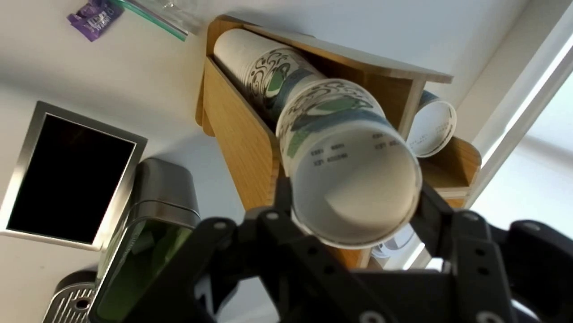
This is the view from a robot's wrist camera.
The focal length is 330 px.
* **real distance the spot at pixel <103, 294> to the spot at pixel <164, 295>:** 21.8 inches
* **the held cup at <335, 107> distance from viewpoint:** 6.6 inches
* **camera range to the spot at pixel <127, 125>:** 25.4 inches
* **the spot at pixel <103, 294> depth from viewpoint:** 21.0 inches
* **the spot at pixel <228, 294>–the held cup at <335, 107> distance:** 4.0 inches
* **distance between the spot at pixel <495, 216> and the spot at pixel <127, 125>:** 38.1 inches
